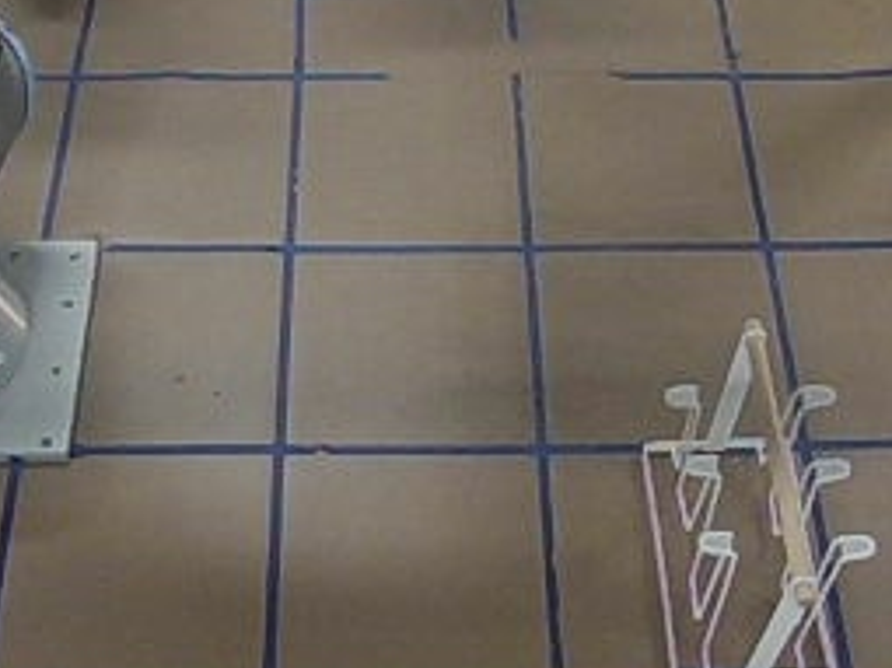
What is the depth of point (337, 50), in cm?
144.5
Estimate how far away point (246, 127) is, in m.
1.386
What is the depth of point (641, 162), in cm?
135.1
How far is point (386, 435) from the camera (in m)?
1.188
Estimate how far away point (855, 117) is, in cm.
138.5
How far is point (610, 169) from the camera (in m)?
1.348
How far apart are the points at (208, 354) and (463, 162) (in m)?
0.355
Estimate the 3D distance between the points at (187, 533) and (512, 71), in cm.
65.9
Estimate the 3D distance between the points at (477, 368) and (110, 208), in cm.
42.2
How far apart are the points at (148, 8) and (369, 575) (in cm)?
77.2
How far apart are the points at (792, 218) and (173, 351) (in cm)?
63.9
